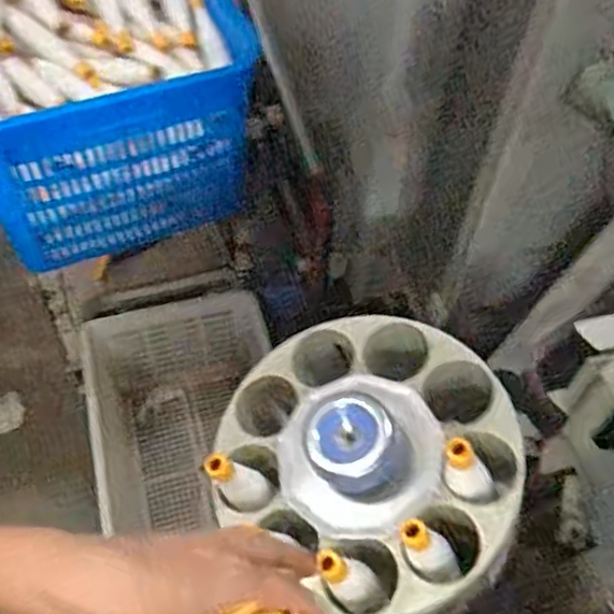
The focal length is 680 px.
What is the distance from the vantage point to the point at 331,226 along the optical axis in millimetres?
1373

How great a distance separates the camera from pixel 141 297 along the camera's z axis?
1404mm

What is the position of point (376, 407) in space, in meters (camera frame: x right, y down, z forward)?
(0.054, 0.077, 0.521)

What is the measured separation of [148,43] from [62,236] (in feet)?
1.024

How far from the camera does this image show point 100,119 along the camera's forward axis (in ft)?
2.730

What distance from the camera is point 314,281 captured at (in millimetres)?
1398

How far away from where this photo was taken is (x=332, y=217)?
1366 millimetres

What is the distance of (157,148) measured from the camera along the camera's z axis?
3.009 ft

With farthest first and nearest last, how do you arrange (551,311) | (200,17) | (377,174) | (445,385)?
(377,174)
(200,17)
(551,311)
(445,385)

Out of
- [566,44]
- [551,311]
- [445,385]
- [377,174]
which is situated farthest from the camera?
[377,174]

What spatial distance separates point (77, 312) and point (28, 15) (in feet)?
1.974

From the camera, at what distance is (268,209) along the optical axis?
1361 millimetres

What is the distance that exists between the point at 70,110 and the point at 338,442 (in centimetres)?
53.8

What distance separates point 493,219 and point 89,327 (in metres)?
0.807

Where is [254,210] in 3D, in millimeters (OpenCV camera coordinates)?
(-105, -191, 1362)

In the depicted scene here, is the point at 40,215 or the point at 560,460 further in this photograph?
the point at 40,215

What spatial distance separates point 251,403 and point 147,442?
2.898 ft

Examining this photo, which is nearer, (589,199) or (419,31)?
(589,199)

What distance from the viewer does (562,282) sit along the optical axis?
0.867 metres

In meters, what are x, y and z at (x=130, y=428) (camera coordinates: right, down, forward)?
(-0.373, 0.257, 1.434)

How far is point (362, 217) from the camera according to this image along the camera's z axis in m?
1.362

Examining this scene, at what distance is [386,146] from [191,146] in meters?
0.492

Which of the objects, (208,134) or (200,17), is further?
(200,17)
